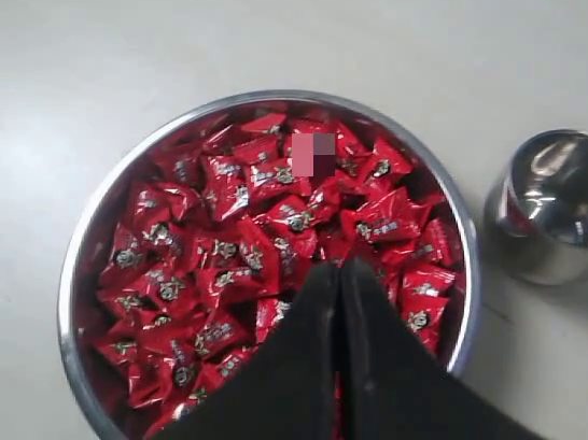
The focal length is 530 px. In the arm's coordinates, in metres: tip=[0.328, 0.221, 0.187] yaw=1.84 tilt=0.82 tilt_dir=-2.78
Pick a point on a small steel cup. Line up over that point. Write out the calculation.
Small steel cup: pixel (565, 206)
Where the gripper would land: (369, 375)
Error right in the picture ≈ 0.122 m
Error up in the picture ≈ 0.095 m
Picture right, in the arm's axes = (cos(yaw), sin(yaw)) = (cos(1.84), sin(1.84)) = (-0.266, 0.964)
Picture up, in the arm's axes = (-sin(yaw), cos(yaw)) = (-0.964, -0.266)
Move = error right × picture right + error up × picture up = 0.122 × (-0.266, 0.964) + 0.095 × (-0.964, -0.266) = (-0.124, 0.092) m
Target = tip + move = (0.328, 0.221) + (-0.124, 0.092) = (0.204, 0.313) m
Length of the move = √((-0.124)² + 0.092²) = 0.154 m
Lined up before moving (within 0.02 m)? 0.154 ≥ 0.02, so no
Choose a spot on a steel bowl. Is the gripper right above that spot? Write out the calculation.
Steel bowl: pixel (97, 386)
Where the gripper would land: (369, 375)
Error right in the picture ≈ -0.140 m
Error up in the picture ≈ -0.008 m
Picture right, in the arm's axes = (cos(yaw), sin(yaw)) = (cos(1.84), sin(1.84)) = (-0.266, 0.964)
Picture up, in the arm's axes = (-sin(yaw), cos(yaw)) = (-0.964, -0.266)
Move = error right × picture right + error up × picture up = -0.140 × (-0.266, 0.964) + (-0.008) × (-0.964, -0.266) = (0.045, -0.133) m
Target = tip + move = (0.328, 0.221) + (0.045, -0.133) = (0.373, 0.088) m
Length of the move = √(0.045² + (-0.133)²) = 0.140 m
Lined up (within 0.02 m)? 0.140 ≥ 0.02, so no
